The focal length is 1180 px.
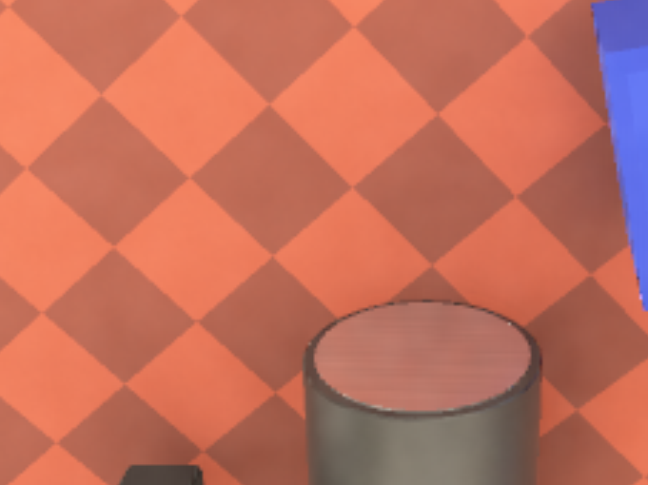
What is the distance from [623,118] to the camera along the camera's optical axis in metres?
0.085

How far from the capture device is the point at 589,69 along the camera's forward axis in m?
0.102

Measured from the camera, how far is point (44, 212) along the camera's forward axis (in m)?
0.115

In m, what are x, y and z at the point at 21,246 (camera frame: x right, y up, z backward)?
(-0.028, 0.000, -0.117)

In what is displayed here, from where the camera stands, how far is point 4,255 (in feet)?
0.386

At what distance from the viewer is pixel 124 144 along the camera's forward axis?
111 mm

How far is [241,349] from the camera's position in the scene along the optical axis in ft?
0.389

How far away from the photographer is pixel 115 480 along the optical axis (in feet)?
0.417

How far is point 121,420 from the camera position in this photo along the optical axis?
12.4cm

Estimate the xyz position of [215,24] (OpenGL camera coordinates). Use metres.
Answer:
(-0.009, 0.019, -0.105)

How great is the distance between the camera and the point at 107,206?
0.114 metres

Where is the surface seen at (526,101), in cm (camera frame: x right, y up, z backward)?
(1.8, 1.3, -10.4)
